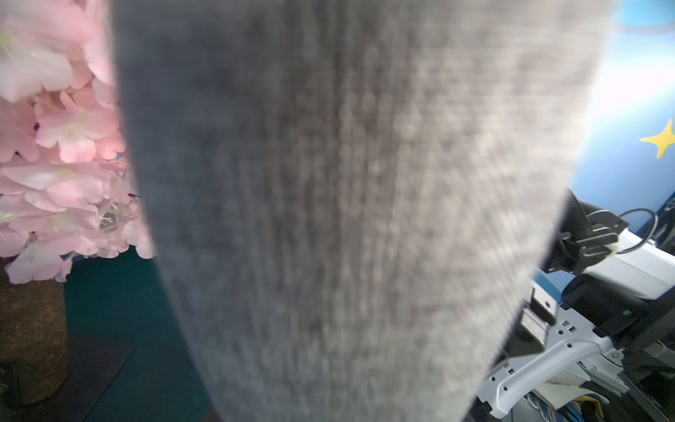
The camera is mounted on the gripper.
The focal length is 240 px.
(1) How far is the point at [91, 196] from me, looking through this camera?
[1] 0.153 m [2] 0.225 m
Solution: 1
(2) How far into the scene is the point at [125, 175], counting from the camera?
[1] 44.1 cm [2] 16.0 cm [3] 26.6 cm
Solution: 2
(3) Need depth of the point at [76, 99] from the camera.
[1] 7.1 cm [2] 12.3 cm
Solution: 2
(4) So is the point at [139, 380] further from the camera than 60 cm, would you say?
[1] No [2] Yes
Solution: 1
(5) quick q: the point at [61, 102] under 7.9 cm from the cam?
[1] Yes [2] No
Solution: 2
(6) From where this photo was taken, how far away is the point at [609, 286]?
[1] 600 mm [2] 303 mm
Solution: 2
